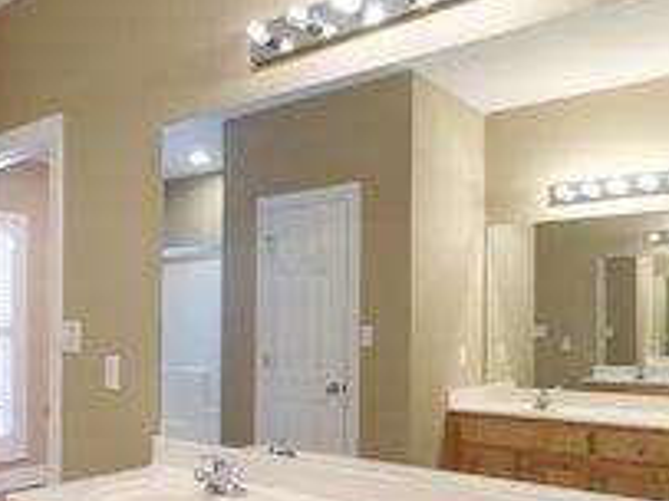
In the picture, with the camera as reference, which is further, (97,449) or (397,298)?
(97,449)

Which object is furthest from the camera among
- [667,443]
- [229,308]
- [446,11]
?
[229,308]

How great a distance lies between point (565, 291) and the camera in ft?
5.91

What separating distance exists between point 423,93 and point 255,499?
1.15m

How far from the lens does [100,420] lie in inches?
101

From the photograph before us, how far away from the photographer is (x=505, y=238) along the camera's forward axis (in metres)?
1.86

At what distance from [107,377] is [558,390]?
5.11ft

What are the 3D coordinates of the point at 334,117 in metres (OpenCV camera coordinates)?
(-0.01, -0.35, 2.11)

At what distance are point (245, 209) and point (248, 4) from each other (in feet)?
1.99

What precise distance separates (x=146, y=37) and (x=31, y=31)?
0.78 meters

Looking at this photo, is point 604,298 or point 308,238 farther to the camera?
point 308,238

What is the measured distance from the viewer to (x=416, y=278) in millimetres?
1941

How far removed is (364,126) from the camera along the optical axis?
2.05 m

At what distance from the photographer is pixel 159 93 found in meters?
2.53

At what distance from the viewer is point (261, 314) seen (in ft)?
7.21

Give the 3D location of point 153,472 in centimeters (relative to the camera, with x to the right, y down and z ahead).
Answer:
(-58, 71, 229)

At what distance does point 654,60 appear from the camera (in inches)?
65.4

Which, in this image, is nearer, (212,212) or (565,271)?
(565,271)

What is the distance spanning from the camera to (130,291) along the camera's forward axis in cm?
253

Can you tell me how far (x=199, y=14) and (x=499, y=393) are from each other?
4.95 ft

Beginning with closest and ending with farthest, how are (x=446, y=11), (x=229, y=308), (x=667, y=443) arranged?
(x=667, y=443) → (x=446, y=11) → (x=229, y=308)

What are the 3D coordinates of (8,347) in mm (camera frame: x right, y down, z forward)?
(-2404, 725, 5311)

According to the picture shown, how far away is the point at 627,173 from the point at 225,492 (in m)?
1.30
